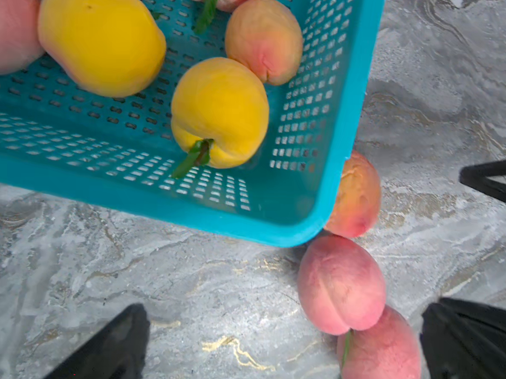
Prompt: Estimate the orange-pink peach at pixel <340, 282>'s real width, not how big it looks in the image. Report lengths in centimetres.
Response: 7.1 centimeters

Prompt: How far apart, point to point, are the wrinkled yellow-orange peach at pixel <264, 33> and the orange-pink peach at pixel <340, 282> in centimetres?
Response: 18.9 centimeters

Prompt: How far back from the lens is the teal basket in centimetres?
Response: 19.6 centimeters

